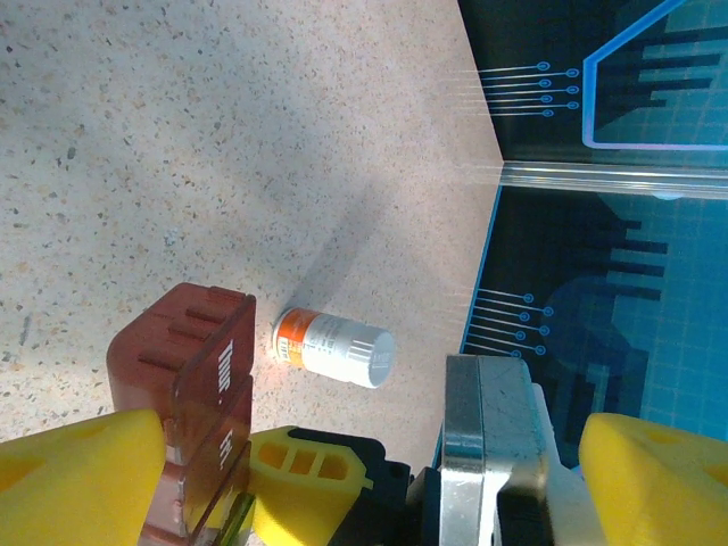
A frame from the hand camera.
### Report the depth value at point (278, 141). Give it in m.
Maybe 0.304 metres.

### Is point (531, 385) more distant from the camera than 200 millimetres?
No

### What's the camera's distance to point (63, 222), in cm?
19.2 centimetres from the camera.

